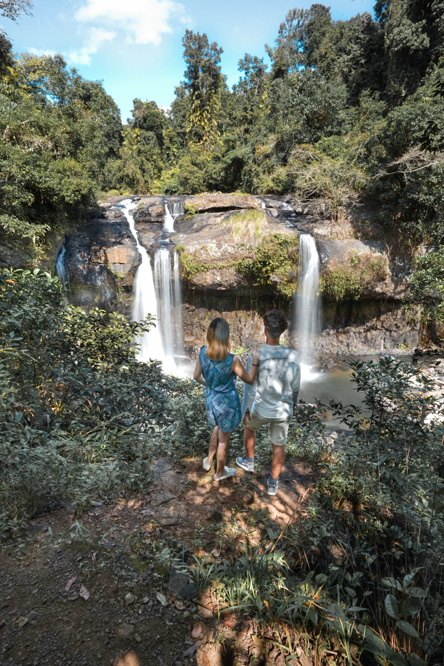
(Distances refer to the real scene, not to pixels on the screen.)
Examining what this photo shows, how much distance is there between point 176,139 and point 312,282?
25.2m

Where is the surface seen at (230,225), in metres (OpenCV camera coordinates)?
(0.31, -4.13, 11.82)

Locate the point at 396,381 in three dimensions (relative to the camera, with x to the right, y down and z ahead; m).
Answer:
(1.85, 0.52, 3.26)

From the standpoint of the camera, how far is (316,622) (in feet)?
5.33

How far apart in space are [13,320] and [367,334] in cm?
1257

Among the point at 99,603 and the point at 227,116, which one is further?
the point at 227,116

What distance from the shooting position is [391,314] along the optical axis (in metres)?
12.3

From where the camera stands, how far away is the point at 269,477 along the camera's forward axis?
298 centimetres

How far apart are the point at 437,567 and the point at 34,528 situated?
8.69 feet

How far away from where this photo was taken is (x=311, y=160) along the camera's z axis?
13.5 m

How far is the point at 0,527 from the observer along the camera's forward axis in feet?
6.98

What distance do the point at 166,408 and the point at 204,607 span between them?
2149mm

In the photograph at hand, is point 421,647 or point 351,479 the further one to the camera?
point 351,479

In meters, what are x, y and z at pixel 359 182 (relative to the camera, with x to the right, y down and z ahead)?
(5.34, -5.82, 11.92)

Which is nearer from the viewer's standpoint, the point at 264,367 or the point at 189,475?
the point at 264,367

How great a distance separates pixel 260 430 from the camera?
4520 millimetres

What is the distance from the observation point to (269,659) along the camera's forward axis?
1.58 meters

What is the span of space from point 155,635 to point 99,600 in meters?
0.39

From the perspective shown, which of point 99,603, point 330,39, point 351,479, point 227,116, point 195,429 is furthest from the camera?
point 227,116

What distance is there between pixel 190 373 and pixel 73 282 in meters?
5.52

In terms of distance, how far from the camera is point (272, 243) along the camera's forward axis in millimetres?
11250

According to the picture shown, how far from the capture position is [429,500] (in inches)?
87.7

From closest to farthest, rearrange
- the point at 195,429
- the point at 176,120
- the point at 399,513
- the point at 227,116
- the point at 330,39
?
the point at 399,513 → the point at 195,429 → the point at 330,39 → the point at 227,116 → the point at 176,120
